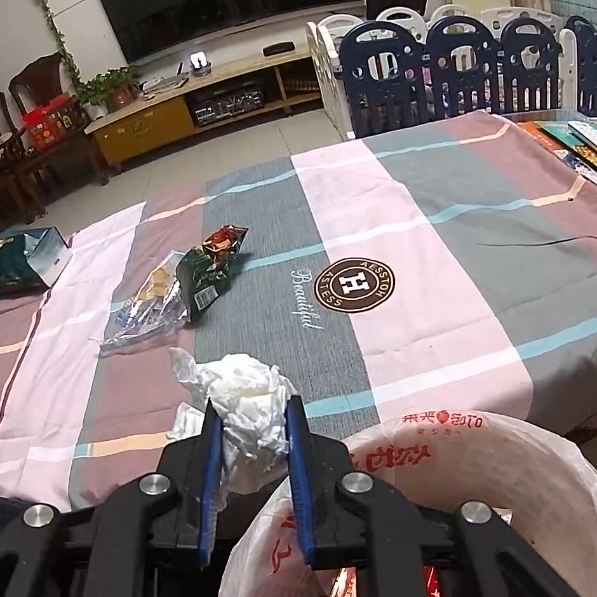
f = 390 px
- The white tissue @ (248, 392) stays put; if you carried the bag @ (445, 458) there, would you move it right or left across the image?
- left
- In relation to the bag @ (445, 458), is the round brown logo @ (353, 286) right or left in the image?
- left
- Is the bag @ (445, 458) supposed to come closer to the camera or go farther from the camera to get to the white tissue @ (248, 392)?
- closer
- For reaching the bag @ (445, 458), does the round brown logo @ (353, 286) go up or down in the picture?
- down
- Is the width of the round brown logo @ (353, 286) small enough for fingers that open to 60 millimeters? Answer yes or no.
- no
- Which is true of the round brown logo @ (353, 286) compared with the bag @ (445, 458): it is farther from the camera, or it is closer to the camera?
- farther
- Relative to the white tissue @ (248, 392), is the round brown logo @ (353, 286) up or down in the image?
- up
